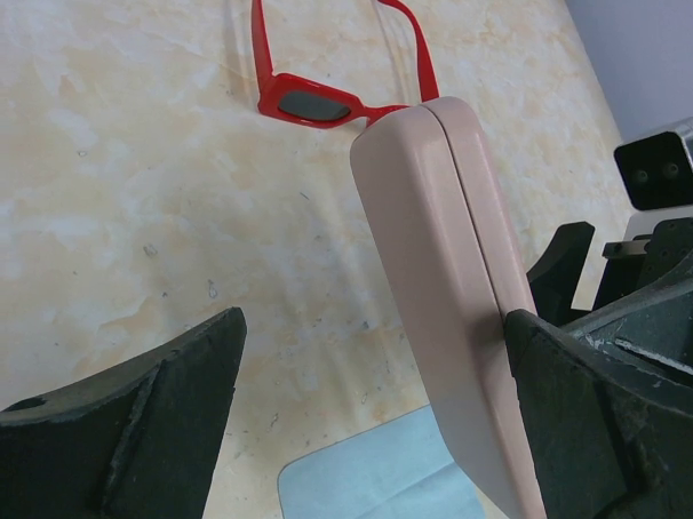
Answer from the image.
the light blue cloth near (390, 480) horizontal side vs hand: right
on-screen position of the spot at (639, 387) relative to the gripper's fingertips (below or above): below
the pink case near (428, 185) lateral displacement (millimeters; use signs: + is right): 16
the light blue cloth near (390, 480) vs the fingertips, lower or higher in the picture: lower
